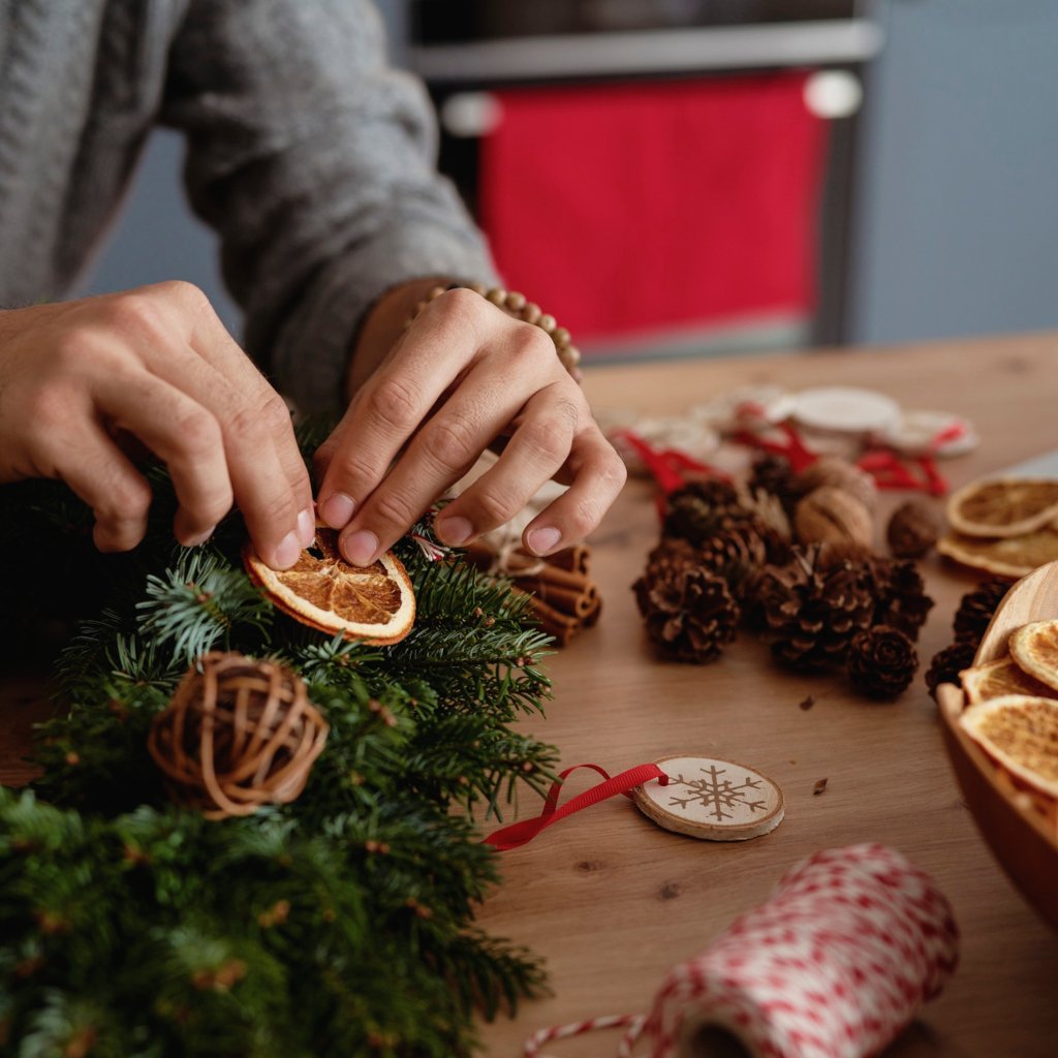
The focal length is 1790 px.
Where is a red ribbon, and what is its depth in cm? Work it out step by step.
Position in the image: (577, 802)
Edges: (486, 842), (655, 764)
Size in pixels = sqrt((655 - 486)**2 + (842 - 764)**2) = 186 px
True size ~ 6.7 cm
Depth = focal length * true size / size in pixels = 1790 * 6.7 / 186 = 64.5 cm
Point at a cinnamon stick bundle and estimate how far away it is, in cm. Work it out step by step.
Position in the image: (548, 585)
Edges: (475, 540), (598, 616)
Size in pixels = sqrt((598 - 475)**2 + (616 - 540)**2) = 145 px
True size ~ 6.2 cm
Depth = focal length * true size / size in pixels = 1790 * 6.2 / 145 = 76.5 cm
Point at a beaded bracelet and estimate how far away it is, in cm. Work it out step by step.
Position in the image: (519, 312)
Edges: (434, 287), (580, 352)
Size in pixels = sqrt((580 - 434)**2 + (352 - 287)**2) = 160 px
True size ~ 7.1 cm
Depth = focal length * true size / size in pixels = 1790 * 7.1 / 160 = 79.4 cm
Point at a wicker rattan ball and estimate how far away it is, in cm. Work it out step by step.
Position in the image: (236, 737)
Edges: (162, 768), (312, 705)
Size in pixels = sqrt((312 - 162)**2 + (768 - 705)**2) = 163 px
True size ~ 5.1 cm
Depth = focal length * true size / size in pixels = 1790 * 5.1 / 163 = 56.0 cm
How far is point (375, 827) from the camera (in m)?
0.577
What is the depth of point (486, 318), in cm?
71.2
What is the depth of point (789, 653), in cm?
74.1
